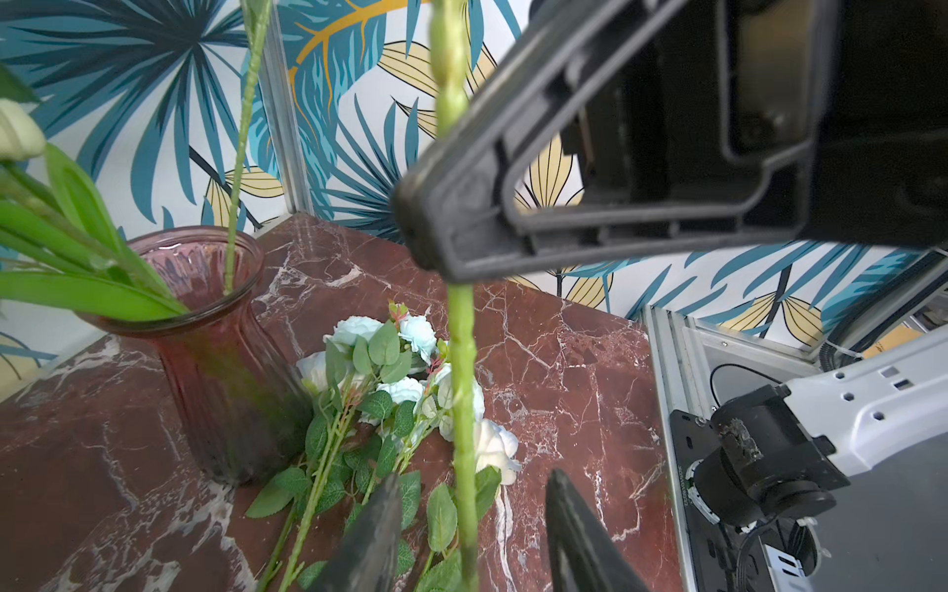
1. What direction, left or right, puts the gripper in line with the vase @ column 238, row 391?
Left
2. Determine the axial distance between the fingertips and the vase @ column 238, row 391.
13.9 cm
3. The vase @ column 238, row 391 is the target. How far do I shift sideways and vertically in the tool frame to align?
18.5 cm to the left, 9.4 cm down
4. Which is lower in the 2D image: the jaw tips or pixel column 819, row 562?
Pixel column 819, row 562
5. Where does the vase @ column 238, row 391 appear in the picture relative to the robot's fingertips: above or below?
Above
